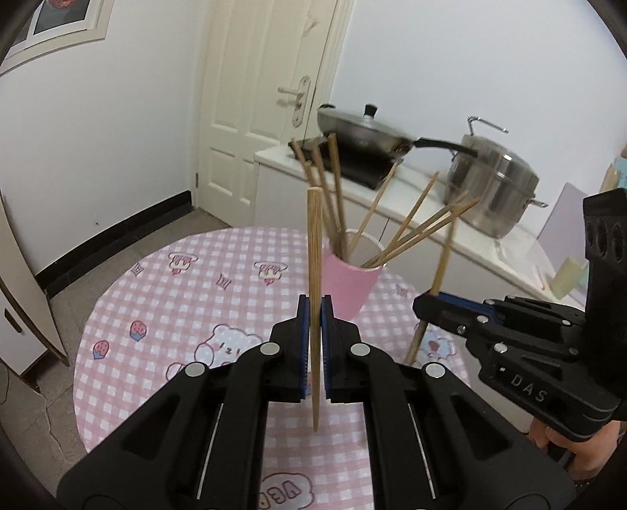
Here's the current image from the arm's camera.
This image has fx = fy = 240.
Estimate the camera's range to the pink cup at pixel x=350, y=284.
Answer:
approx. 28.4 centimetres
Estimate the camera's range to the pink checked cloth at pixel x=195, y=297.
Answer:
approx. 30.8 centimetres
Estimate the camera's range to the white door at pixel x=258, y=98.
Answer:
approx. 106.4 centimetres
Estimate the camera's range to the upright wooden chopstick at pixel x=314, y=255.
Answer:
approx. 10.7 centimetres
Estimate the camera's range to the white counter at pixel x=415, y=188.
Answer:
approx. 69.2 centimetres
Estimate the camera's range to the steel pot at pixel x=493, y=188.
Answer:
approx. 48.4 centimetres
